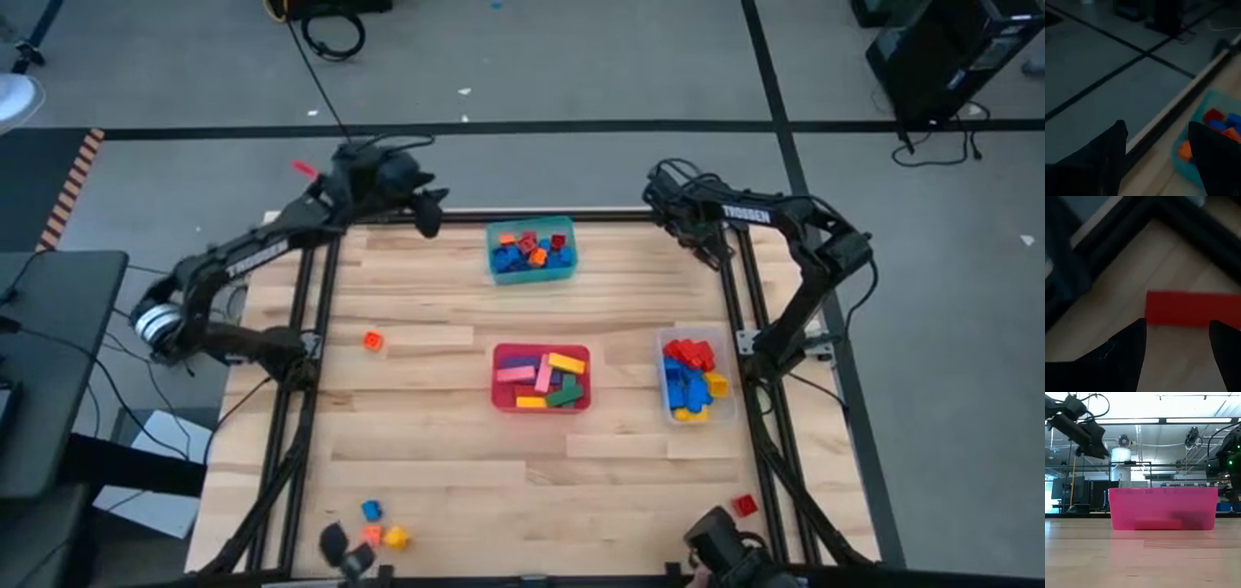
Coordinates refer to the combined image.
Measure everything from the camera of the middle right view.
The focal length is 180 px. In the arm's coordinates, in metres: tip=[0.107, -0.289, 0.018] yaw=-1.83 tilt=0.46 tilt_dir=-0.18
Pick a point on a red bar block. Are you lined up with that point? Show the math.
Red bar block: pixel (1198, 309)
Going straight down, the gripper lands at: (1179, 323)
Offset right in the image ~ 0.014 m
Offset up in the image ~ 0.010 m
Image right, in the arm's axes = (cos(yaw), sin(yaw)) = (cos(-1.83), sin(-1.83)) = (-0.256, -0.967)
Image up, in the arm's axes = (-sin(yaw), cos(yaw)) = (0.967, -0.256)
Move = offset right * image right + offset up * image up = 0.014 * (-0.256, -0.967) + 0.010 * (0.967, -0.256) = (0.006, -0.016) m
Goal = tip + move = (0.107, -0.289) + (0.006, -0.016) = (0.113, -0.305) m
Distance to move = sqrt(0.006**2 + (-0.016)**2) = 0.017 m
Lined up (within 0.02 m)? 0.017 < 0.02, so yes
